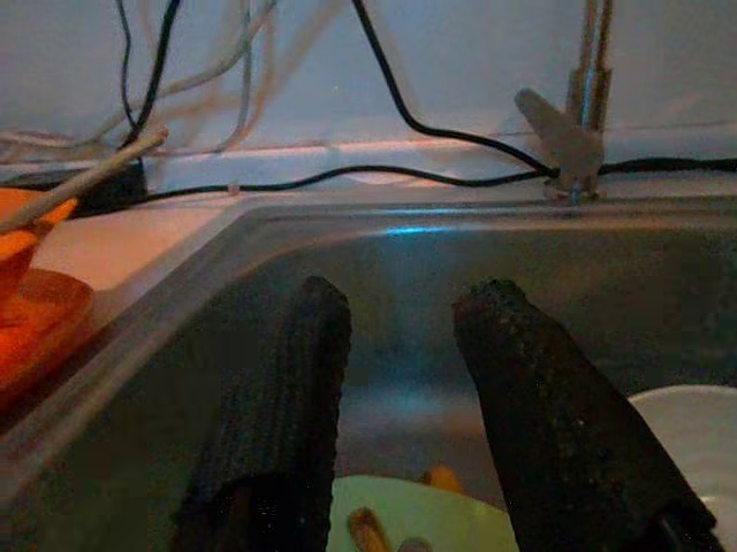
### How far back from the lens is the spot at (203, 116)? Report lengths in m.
around 0.421 meters

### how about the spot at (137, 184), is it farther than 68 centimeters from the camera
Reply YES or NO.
NO

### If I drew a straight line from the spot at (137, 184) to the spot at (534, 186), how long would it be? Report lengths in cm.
around 36.0 centimeters

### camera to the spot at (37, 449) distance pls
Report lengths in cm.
around 16.2 centimeters

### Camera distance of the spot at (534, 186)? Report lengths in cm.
around 36.8 centimeters

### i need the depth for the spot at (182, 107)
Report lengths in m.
around 0.417 meters

